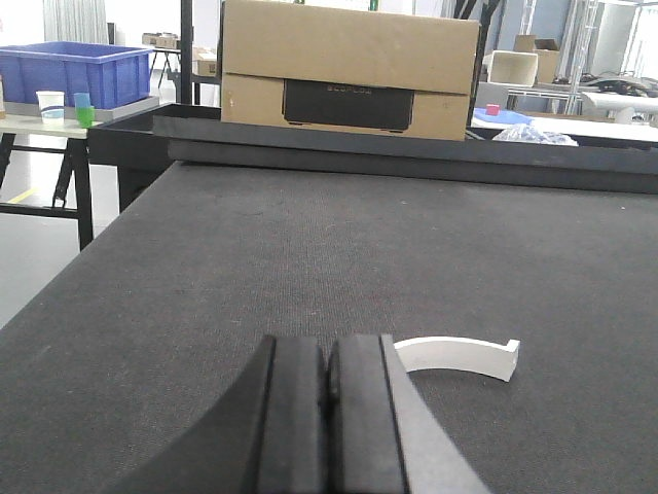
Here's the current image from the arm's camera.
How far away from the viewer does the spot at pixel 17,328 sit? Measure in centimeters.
41.3 centimeters

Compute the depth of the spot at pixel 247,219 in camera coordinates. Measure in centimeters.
68.7 centimeters

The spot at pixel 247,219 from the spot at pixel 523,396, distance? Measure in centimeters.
42.0 centimeters

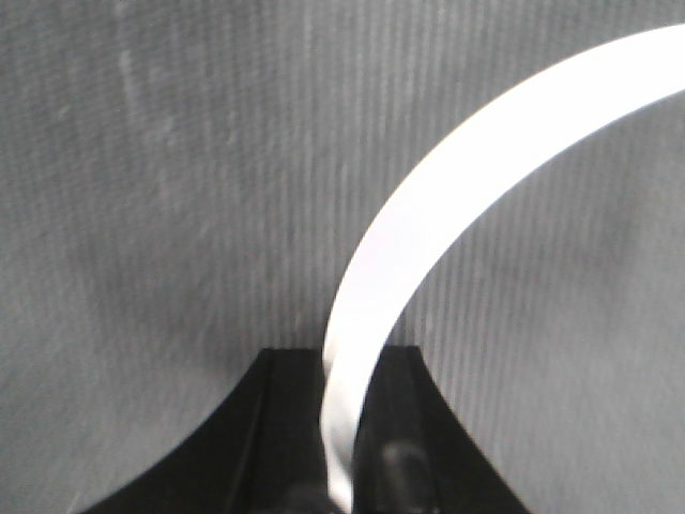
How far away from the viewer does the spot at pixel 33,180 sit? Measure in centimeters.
11.4 centimeters

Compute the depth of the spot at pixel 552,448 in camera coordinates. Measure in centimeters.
13.8 centimeters

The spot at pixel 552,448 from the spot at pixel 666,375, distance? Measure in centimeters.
3.3 centimeters

